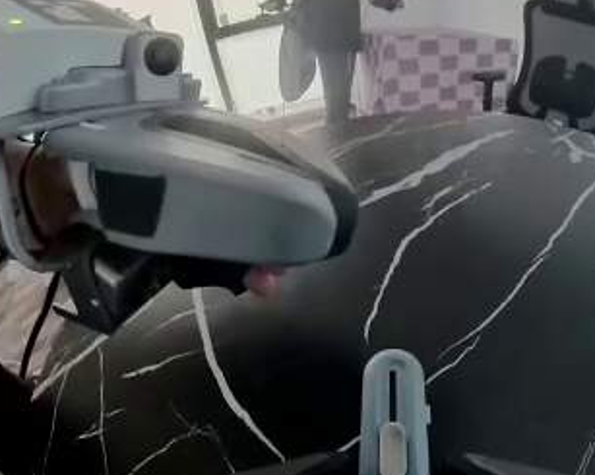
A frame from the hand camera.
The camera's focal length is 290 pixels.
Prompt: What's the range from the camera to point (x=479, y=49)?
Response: 106.4 cm.

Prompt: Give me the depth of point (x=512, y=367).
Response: 10.9 cm.

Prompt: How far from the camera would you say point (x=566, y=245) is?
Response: 15.9 cm.

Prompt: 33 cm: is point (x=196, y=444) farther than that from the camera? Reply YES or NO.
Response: NO.

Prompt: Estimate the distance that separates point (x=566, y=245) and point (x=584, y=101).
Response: 140.6 cm.

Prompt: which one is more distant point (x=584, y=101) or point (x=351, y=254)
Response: Point (x=584, y=101).

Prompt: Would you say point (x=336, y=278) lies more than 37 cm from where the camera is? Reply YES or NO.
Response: NO.

